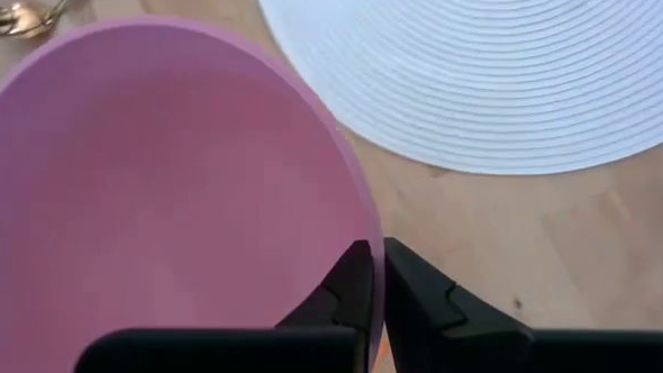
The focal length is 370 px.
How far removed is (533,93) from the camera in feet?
0.708

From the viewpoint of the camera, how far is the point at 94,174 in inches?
5.50

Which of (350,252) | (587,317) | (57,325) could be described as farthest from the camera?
(587,317)

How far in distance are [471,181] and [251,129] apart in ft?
0.487

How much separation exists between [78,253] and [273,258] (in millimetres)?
77

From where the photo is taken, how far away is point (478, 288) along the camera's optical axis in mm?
215

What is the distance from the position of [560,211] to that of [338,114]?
0.485 feet

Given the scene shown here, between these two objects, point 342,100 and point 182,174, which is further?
point 342,100

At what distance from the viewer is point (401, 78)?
0.771 feet

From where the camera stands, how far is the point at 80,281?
14.1cm

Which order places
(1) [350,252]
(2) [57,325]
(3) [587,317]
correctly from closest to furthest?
(1) [350,252], (2) [57,325], (3) [587,317]

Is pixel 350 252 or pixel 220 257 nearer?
pixel 350 252

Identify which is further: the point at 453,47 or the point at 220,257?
the point at 453,47

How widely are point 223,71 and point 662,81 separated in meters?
0.239

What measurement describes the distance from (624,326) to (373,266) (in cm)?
19.9

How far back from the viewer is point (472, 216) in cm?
21.9

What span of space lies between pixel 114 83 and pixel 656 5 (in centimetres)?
28.2

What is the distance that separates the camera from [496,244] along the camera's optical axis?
21.5cm

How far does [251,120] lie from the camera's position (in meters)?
0.124

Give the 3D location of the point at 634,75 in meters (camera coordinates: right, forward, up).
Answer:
(0.174, 0.204, 0.064)

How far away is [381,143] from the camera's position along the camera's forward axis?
0.767ft

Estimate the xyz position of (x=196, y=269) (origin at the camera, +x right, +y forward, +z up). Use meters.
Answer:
(-0.054, 0.146, -0.033)

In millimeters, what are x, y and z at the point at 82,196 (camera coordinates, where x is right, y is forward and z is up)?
(-96, 140, -4)
